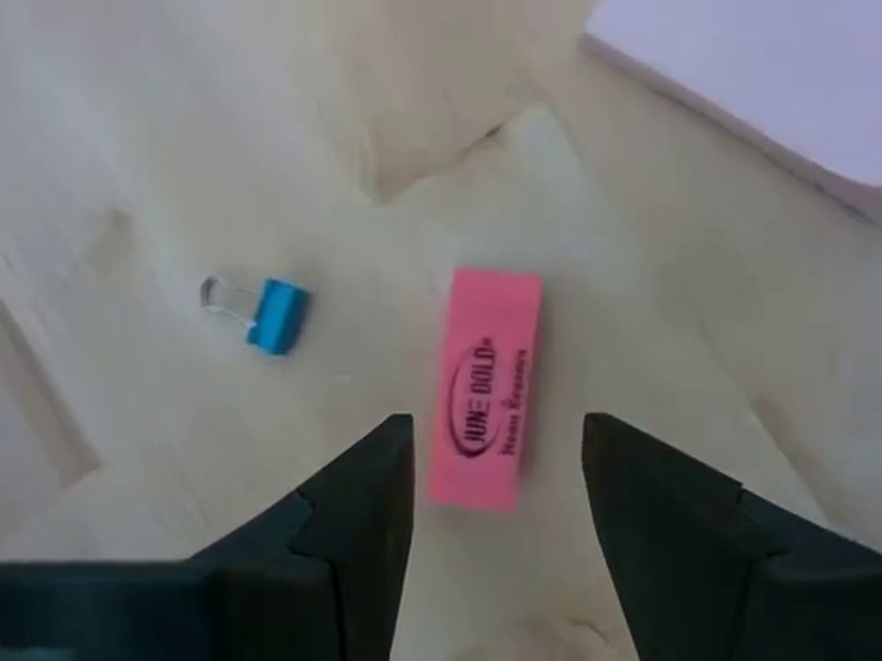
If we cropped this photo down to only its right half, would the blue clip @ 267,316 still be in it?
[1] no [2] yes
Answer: [1]
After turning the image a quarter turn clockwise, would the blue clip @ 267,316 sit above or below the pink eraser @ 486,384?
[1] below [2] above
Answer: [2]
